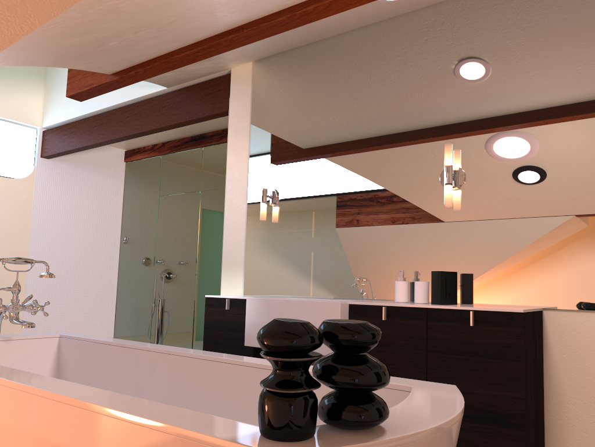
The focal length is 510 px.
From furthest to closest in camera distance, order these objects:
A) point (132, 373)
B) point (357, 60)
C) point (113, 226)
point (113, 226)
point (357, 60)
point (132, 373)

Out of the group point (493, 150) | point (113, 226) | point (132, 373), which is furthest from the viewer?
point (113, 226)

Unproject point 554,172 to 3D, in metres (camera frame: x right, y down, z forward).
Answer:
(1.21, -0.34, 2.42)

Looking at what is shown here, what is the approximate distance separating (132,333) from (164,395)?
4086 mm

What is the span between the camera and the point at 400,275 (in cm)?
272

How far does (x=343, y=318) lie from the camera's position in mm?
2546

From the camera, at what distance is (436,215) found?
2740mm

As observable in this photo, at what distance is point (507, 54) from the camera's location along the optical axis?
8.64ft

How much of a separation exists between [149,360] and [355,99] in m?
1.96

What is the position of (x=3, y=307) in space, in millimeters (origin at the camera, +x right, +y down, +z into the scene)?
(-1210, 261, 2120)

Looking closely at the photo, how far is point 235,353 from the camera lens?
3017 mm

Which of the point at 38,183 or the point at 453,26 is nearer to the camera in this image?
the point at 453,26

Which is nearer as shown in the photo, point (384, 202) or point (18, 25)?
point (18, 25)

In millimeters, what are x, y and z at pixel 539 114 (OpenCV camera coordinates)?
(1173, -628, 2495)

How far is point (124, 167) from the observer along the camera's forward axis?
6265 millimetres

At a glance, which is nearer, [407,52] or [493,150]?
[493,150]

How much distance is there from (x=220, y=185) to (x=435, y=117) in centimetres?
289

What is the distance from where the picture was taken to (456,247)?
2.66m

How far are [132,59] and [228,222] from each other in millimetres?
1377

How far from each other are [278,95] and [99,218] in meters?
3.34

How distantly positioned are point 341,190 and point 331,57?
89 centimetres

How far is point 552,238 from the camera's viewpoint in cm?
239

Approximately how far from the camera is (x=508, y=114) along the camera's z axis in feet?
8.47
